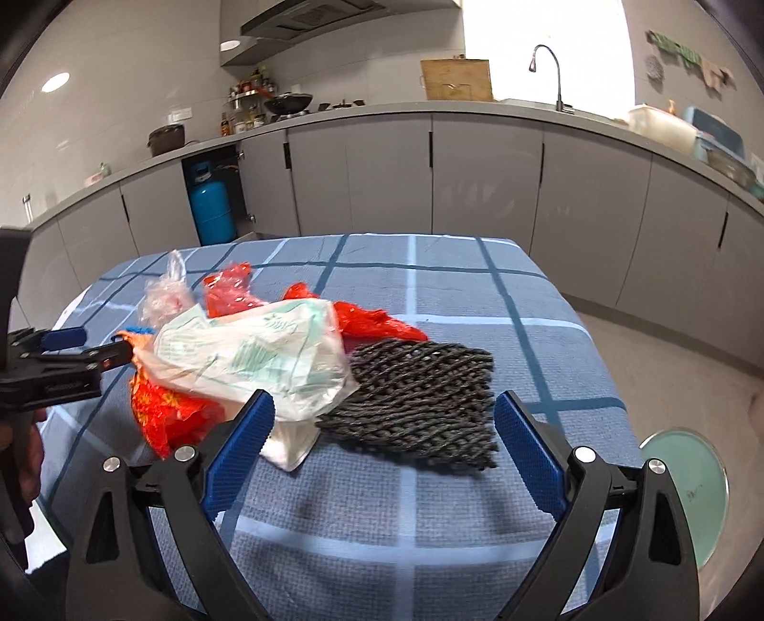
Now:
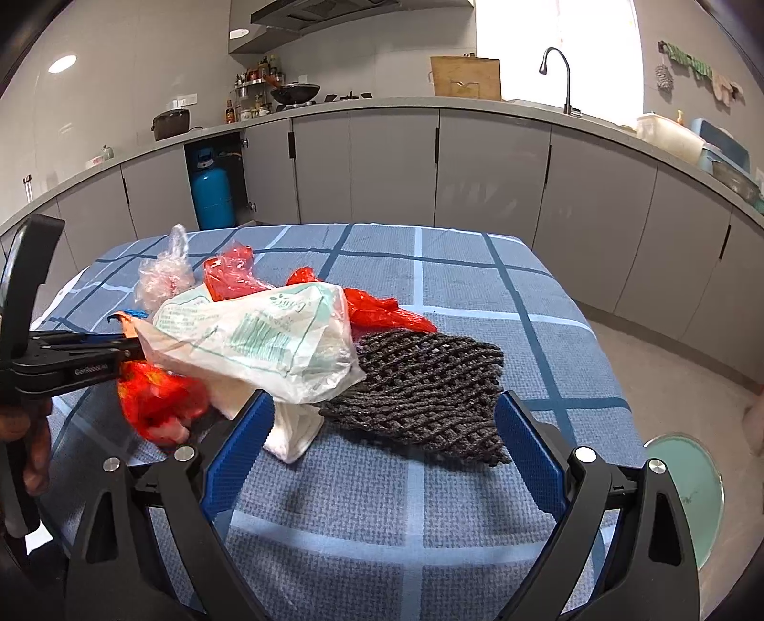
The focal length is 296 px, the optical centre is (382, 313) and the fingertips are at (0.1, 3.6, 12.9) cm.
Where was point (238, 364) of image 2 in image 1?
[241, 389]
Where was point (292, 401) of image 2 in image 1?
[293, 419]
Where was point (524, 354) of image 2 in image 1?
[516, 358]
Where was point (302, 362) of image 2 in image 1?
[299, 381]
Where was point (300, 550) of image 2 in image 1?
[300, 551]
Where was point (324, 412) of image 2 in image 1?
[320, 423]
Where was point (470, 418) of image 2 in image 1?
[458, 425]
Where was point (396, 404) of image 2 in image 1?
[386, 414]
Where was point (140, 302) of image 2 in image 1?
[147, 320]
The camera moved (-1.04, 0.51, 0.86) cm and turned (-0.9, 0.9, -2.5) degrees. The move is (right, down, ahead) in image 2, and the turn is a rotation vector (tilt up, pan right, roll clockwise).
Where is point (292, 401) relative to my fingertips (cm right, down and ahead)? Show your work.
In image 1: (293, 419)
Lens distortion: too large to triangulate
Depth by eye ≈ 13.9 cm
Right of the camera ≈ -4.5 cm
Down from the camera ≈ 4.4 cm
From the fingertips = (right, down, depth) - fingertips = (-4.5, 4.4, 13.9) - (0.1, 3.6, 12.9) = (-4.6, 0.8, 1.0) cm
Is that point where the fingertips would close? maybe
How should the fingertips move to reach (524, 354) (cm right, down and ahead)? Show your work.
In image 1: (516, 358)
Lens distortion: too large to triangulate
Depth by eye ≈ 22.5 cm
Right of the camera ≈ 11.9 cm
Down from the camera ≈ 3.4 cm
From the fingertips = (right, down, depth) - fingertips = (11.9, 3.4, 22.5) - (0.1, 3.6, 12.9) = (11.8, -0.2, 9.6) cm
Is that point where the fingertips would close? no
